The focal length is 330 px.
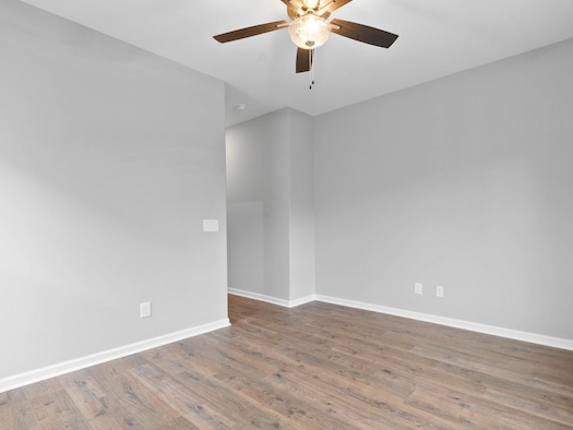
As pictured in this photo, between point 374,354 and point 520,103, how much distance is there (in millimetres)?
2562

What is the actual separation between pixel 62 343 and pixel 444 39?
377cm

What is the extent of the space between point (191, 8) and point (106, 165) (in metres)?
1.37

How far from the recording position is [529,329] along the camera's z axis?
2.78 m

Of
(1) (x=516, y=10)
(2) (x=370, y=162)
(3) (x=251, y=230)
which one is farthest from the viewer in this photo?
(3) (x=251, y=230)

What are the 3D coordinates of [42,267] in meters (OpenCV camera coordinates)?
(-1.70, 0.37, 2.45)

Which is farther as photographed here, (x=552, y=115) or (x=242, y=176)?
(x=242, y=176)

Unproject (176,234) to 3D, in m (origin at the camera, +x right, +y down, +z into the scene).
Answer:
(-1.02, 0.18, 3.17)

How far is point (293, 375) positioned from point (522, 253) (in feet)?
7.42

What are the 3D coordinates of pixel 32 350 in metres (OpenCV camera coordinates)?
(-1.74, 0.94, 2.41)

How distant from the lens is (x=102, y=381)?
7.83 feet

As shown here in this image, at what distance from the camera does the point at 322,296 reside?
4.49 metres

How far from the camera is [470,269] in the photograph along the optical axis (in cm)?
314

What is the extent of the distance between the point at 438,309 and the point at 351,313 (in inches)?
38.1

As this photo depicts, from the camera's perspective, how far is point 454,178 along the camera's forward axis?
3.27 metres

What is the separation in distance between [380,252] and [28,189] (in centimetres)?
330

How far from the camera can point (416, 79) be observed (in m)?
3.38

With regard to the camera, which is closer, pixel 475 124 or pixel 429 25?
pixel 429 25

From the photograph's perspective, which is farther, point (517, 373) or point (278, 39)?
point (278, 39)

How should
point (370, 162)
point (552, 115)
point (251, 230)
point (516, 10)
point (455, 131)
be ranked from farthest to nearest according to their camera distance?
point (251, 230)
point (370, 162)
point (455, 131)
point (552, 115)
point (516, 10)

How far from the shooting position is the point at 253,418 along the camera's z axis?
73.7 inches

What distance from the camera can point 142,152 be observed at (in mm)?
2971

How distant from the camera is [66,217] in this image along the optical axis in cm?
256
